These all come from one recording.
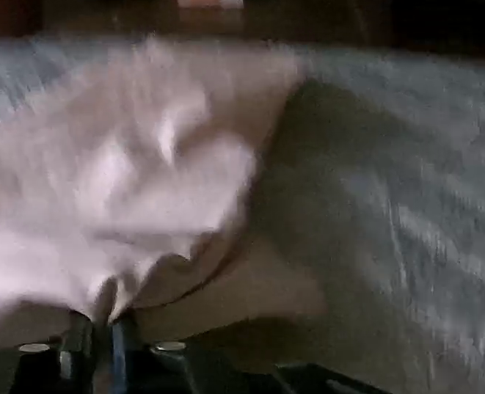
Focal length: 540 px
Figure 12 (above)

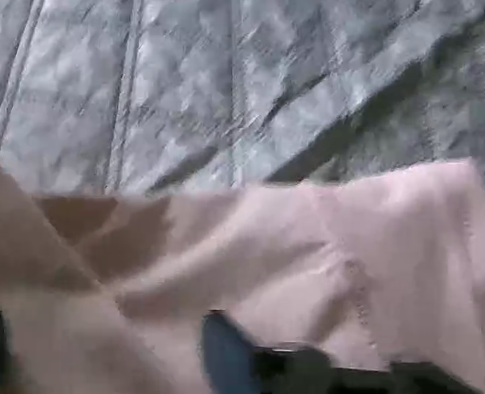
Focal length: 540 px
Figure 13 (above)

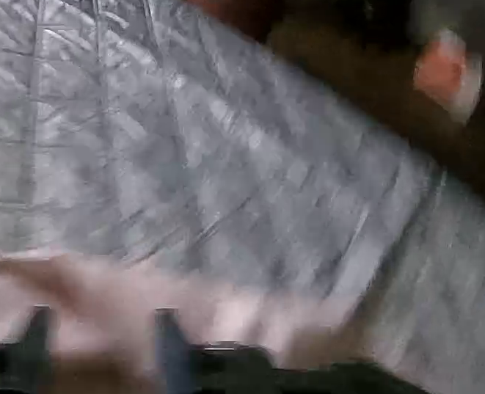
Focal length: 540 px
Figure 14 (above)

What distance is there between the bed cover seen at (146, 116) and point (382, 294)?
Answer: Approximately 7.4 in.
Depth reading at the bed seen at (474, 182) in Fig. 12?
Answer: 14.3 in from the camera.
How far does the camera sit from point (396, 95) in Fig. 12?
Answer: Looks like 18.0 in.
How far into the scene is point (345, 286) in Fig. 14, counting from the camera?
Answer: 12.3 in.
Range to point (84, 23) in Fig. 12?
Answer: Approximately 41.8 in.
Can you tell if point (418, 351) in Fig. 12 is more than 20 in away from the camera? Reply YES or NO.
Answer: NO
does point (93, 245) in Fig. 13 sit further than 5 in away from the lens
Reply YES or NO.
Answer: YES
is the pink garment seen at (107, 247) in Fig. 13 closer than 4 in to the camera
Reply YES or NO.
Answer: NO
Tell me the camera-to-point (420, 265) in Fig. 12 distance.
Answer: Point (420, 265) in Fig. 12 sits about 11.9 in away.
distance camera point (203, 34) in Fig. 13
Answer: Roughly 10.1 in.
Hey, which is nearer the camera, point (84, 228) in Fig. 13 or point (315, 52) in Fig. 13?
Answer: The nearer one is point (84, 228) in Fig. 13.
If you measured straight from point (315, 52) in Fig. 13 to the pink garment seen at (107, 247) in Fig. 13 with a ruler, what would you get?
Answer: Looks like 6.0 in.
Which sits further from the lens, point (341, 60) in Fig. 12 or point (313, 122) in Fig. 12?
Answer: That's point (341, 60) in Fig. 12.
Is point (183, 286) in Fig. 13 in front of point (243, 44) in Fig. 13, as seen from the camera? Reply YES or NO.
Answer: YES
